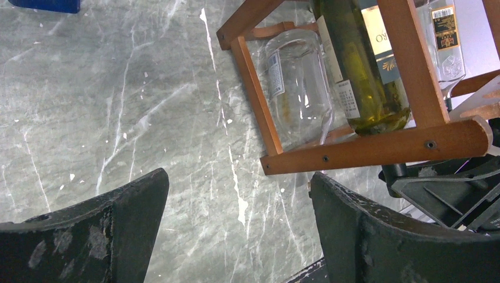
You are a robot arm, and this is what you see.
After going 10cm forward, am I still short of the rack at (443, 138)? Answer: No.
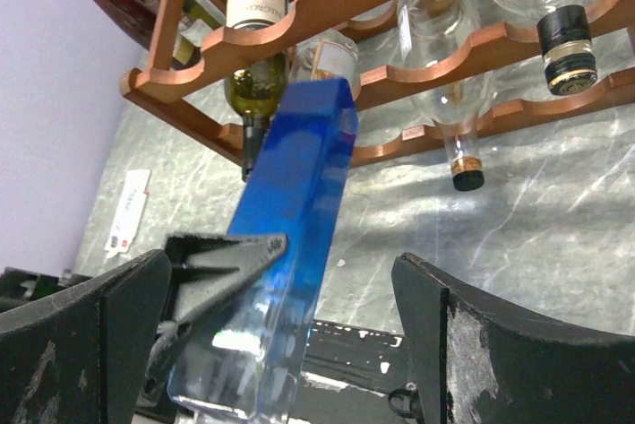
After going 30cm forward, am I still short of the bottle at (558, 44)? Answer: No.
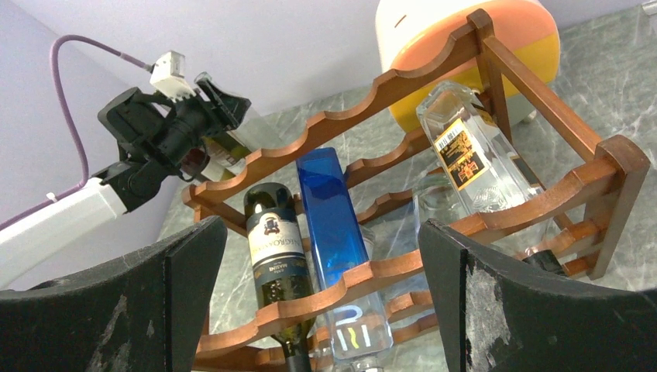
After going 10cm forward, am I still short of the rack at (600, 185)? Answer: No.
